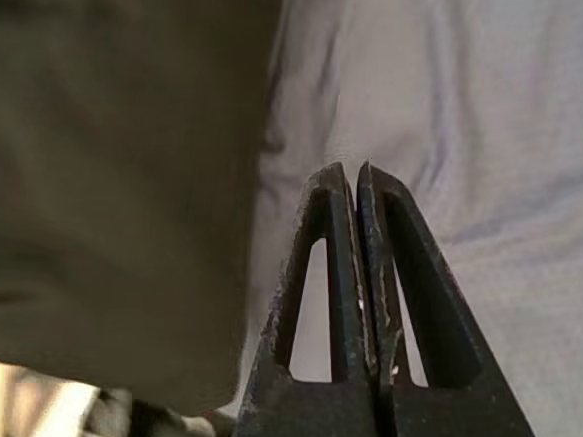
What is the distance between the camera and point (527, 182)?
37.5 cm

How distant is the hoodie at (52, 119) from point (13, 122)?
2.3 cm

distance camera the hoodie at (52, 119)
34.2 cm

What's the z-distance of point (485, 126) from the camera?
37.5 cm

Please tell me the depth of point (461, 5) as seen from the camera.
36.6 cm

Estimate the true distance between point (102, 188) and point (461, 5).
22.7 cm

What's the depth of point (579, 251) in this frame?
37.5 cm

